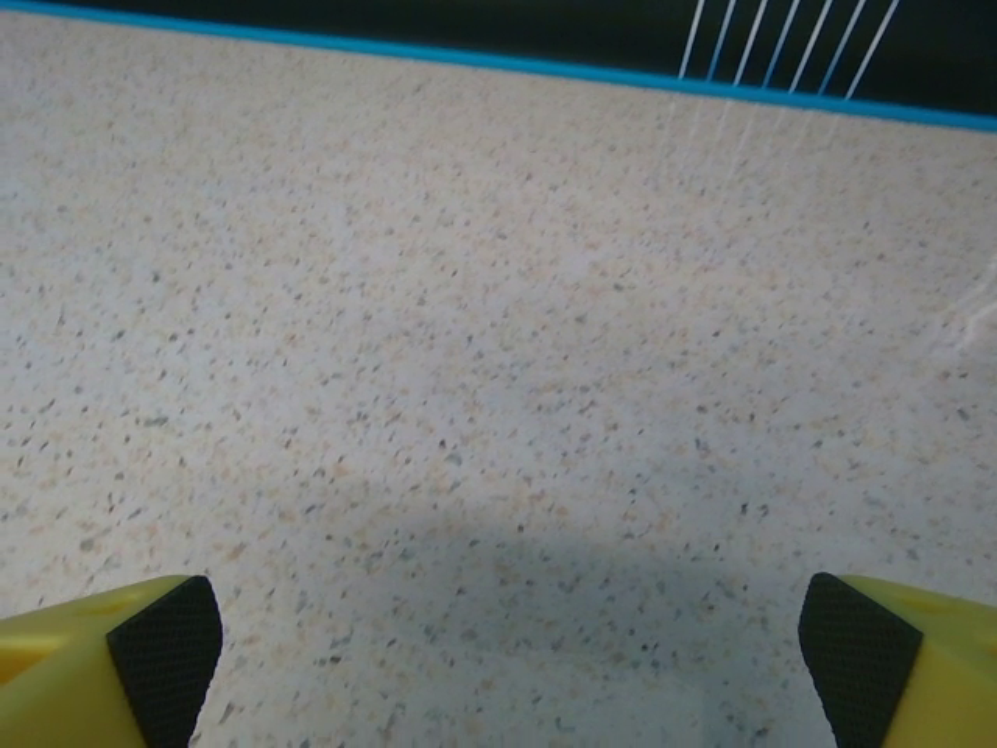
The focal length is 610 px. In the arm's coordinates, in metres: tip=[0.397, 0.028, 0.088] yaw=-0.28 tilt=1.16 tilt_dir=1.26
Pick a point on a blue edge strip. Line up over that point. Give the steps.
Blue edge strip: at (444, 55)
Spot straight below the gripper: (489, 719)
Offset right in the picture: about -0.034 m
Offset up in the picture: about 0.374 m
Picture right, in the arm's axes = (cos(yaw), sin(yaw)) = (cos(-0.28), sin(-0.28)) = (0.961, -0.276)
Picture up, in the arm's axes = (-sin(yaw), cos(yaw)) = (0.276, 0.961)
Move = offset right * picture right + offset up * picture up = -0.034 * (0.961, -0.276) + 0.374 * (0.276, 0.961) = (0.071, 0.369) m
New position = tip + move = (0.397, 0.028) + (0.071, 0.369) = (0.468, 0.397) m
Length of the move = sqrt(0.071^2 + 0.369^2) = 0.376 m
Lined up before the move (within 0.02 m)? 0.376 >= 0.02, so no
